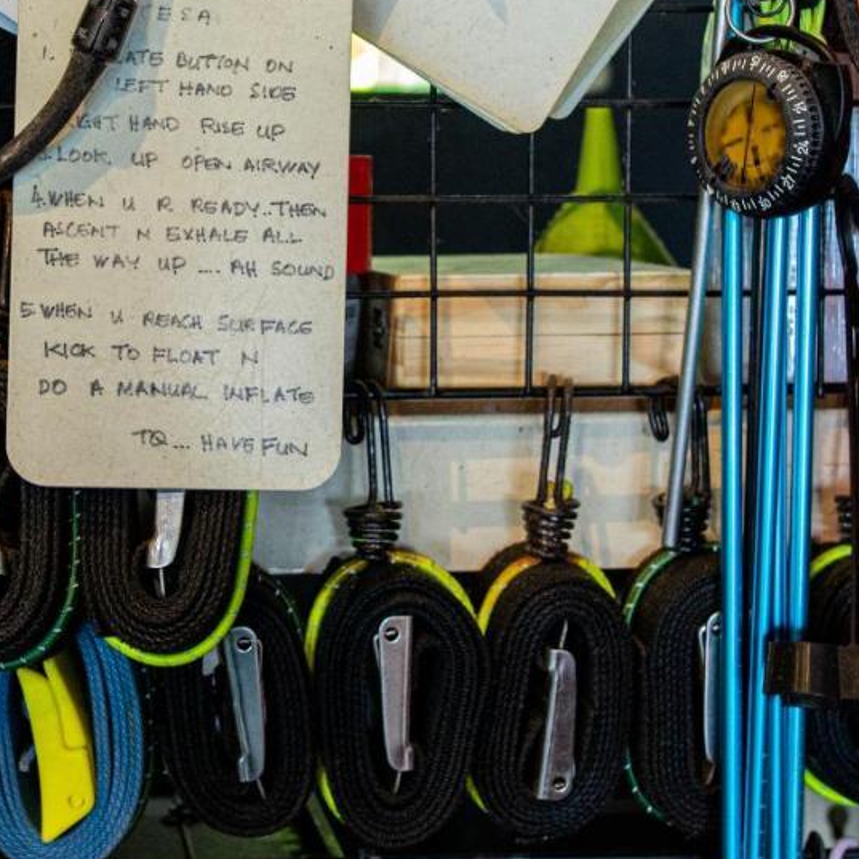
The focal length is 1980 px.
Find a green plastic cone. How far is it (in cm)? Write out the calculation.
Position in the image: (602, 211)
Edges: (589, 109), (607, 255)
Size in the image = sqrt((607 - 589)^2 + (255 - 109)^2) = 147 px
Real size: about 7.4 cm
Distance = focal length * real size / size in the image = 1980 * 7.4 / 147 = 99.7 cm
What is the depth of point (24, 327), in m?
0.764
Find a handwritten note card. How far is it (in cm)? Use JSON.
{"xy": [184, 229], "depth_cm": 76.5}
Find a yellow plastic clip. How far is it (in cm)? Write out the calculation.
Position in the image: (59, 744)
Edges: (48, 658), (69, 827)
Size in the image = sqrt((69 - 48)^2 + (827 - 658)^2) = 170 px
Real size: about 7.0 cm
Distance = focal length * real size / size in the image = 1980 * 7.0 / 170 = 81.5 cm
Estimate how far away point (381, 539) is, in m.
0.823
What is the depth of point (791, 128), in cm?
73.1
